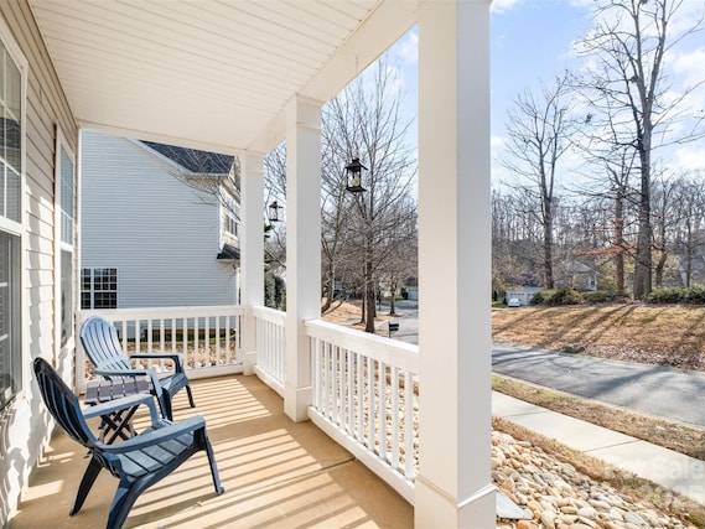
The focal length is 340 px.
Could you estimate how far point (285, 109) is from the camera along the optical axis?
3.30 metres

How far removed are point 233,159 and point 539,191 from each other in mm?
6512

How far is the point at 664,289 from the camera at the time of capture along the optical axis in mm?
3251

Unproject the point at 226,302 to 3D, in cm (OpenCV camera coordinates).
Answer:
(-367, 111, 972)

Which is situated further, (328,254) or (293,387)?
(328,254)

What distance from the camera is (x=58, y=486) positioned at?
211 cm

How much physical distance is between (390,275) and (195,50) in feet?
14.7

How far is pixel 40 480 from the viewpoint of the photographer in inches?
84.8

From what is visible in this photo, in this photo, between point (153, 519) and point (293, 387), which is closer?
point (153, 519)

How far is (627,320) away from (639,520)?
204cm

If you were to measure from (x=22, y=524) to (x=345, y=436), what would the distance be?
6.28ft

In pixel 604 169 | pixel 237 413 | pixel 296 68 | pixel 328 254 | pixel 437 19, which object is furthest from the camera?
pixel 328 254

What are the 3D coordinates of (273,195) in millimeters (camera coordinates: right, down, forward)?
(-1586, -1372, 6708)

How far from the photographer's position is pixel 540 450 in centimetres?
304

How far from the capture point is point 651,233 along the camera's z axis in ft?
11.1

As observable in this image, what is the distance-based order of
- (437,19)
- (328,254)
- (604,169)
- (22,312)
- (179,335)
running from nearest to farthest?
(437,19) < (22,312) < (604,169) < (328,254) < (179,335)

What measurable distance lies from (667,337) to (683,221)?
102cm

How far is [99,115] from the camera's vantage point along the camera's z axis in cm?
356

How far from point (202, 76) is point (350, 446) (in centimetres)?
315

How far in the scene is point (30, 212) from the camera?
223 cm

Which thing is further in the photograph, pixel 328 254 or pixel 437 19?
pixel 328 254

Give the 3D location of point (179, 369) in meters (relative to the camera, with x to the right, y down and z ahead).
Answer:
(-1.69, 1.02, 3.24)

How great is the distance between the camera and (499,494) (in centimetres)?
218
